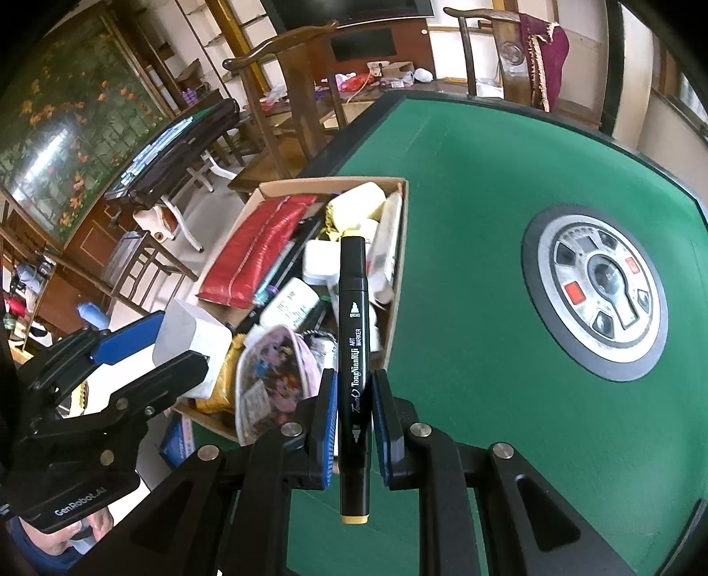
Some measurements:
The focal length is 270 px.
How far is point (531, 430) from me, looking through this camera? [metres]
roughly 0.173 metres
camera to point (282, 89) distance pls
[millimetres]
roughly 1879 millimetres
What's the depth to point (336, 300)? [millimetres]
roughly 234 millimetres
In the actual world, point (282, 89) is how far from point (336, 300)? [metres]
roughly 2.669 metres
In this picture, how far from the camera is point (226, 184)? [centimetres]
roughly 205.3 centimetres
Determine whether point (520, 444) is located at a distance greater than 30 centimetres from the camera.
no
